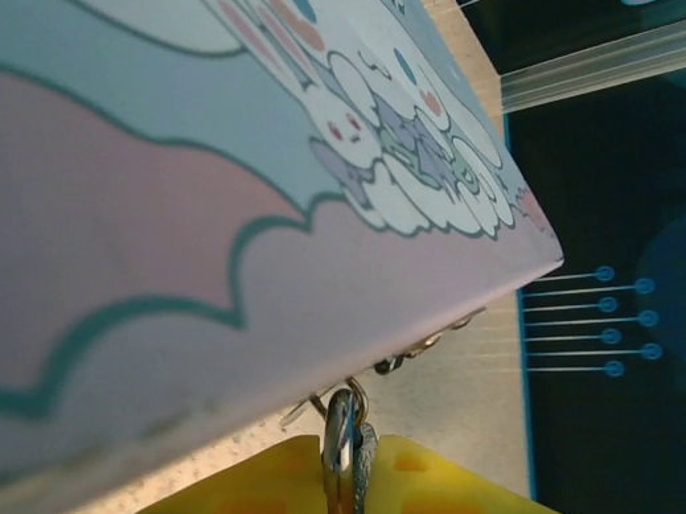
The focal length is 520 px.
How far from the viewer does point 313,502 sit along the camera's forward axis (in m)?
0.067

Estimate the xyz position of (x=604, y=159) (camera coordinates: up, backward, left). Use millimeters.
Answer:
(119, -628, -318)

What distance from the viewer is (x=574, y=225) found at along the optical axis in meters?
0.634

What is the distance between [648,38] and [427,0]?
1.063 feet

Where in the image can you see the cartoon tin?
(114, 226)

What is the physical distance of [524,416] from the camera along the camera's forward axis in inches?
21.88

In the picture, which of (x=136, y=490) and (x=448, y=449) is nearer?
(x=136, y=490)

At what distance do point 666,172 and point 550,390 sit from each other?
28.5 cm

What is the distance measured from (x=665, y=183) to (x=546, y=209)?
5.16 inches

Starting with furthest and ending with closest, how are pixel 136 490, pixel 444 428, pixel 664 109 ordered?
pixel 664 109 > pixel 444 428 > pixel 136 490

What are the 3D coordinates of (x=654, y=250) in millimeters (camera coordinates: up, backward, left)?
(7, -582, -354)

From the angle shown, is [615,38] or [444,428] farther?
[615,38]

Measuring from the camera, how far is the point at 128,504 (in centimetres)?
14.4

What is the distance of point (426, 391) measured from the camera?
1.102 feet

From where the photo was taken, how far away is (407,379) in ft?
1.031

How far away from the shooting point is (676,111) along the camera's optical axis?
59.7cm

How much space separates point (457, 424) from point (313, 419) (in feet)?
0.624

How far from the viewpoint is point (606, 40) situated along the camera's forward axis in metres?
0.614

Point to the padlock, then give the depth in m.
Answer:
[343, 444], 0.077 m
